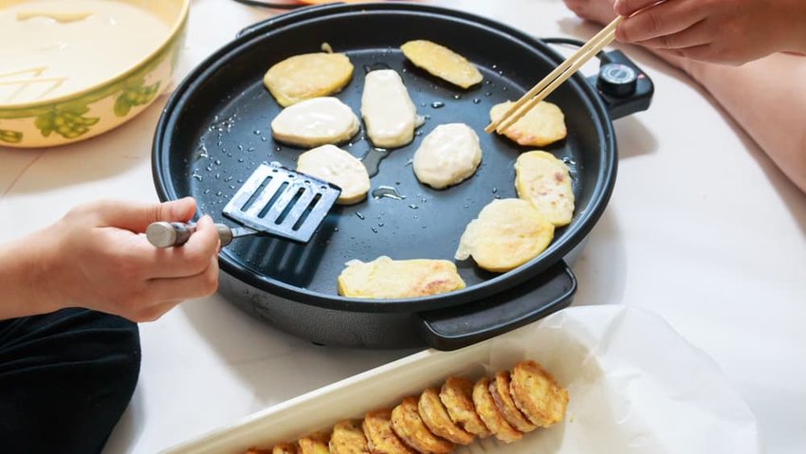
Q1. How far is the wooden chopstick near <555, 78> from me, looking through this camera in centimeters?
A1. That's 94.2 centimeters.

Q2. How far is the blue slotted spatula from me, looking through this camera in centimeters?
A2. That's 87.4 centimeters.

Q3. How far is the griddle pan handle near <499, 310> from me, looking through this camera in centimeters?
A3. That's 82.1 centimeters.

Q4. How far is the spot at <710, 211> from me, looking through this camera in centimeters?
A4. That's 97.7 centimeters.

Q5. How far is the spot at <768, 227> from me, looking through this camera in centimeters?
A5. That's 96.3 centimeters.

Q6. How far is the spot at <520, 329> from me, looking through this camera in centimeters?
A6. That's 82.2 centimeters.

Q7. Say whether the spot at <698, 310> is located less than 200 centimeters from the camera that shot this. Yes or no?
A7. yes

